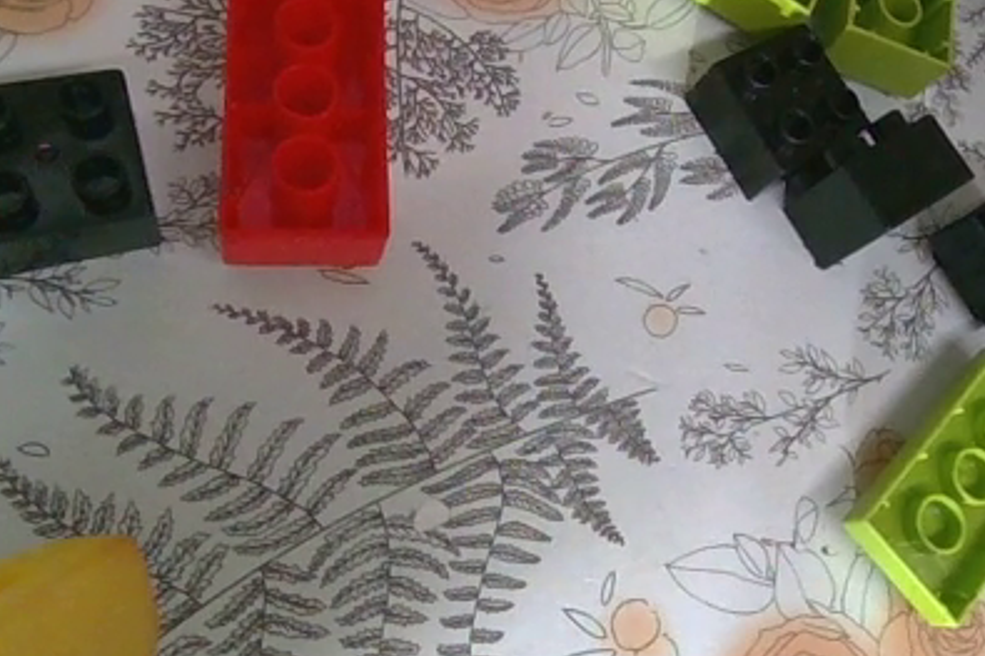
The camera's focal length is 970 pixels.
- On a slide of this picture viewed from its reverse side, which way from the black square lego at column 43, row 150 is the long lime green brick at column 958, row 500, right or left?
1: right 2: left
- 2
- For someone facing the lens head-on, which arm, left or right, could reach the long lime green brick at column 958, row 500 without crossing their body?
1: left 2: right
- 1
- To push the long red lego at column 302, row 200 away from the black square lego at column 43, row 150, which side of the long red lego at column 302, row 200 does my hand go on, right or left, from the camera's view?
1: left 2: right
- 1
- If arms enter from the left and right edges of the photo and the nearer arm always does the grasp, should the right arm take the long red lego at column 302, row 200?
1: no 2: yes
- 1
